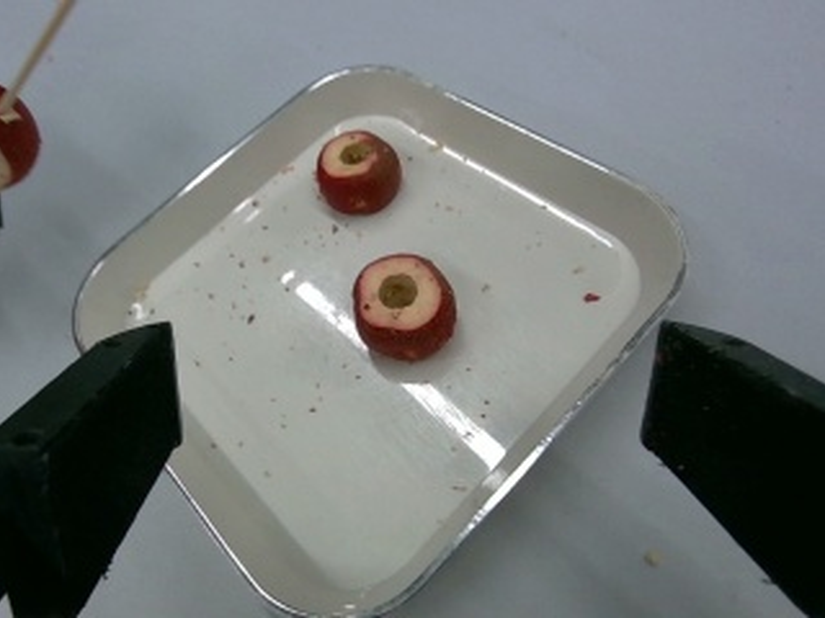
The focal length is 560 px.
In standard image coordinates, is the x value of the skewer near (6,112) less than half the image width?
yes
If the image were rotated 180 degrees in its own plane, which side of the cored fruit near (403,299) would the skewer near (6,112) be on, right or left?
right
